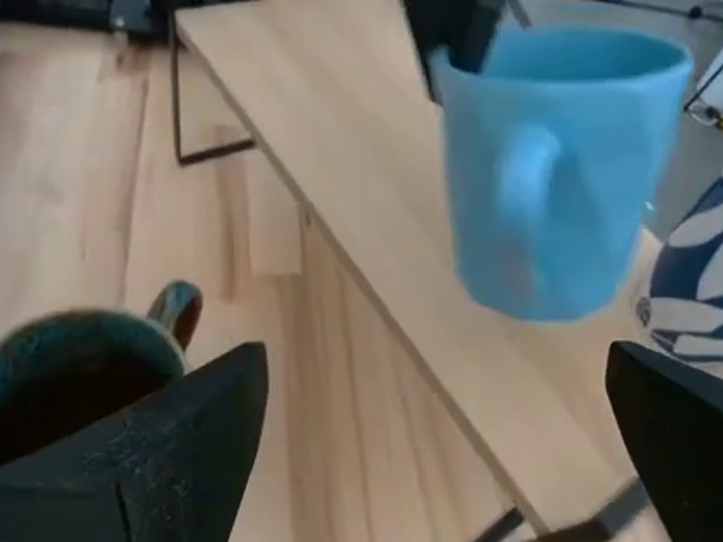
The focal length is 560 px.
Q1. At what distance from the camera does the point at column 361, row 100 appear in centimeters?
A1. 37.5 cm

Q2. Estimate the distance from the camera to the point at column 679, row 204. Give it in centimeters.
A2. 192.5 cm

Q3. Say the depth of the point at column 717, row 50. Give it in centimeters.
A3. 266.4 cm

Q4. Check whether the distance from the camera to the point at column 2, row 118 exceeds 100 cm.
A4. No

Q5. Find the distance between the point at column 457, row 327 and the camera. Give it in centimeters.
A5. 28.6 cm

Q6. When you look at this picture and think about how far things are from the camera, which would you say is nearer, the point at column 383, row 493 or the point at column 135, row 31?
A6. The point at column 383, row 493

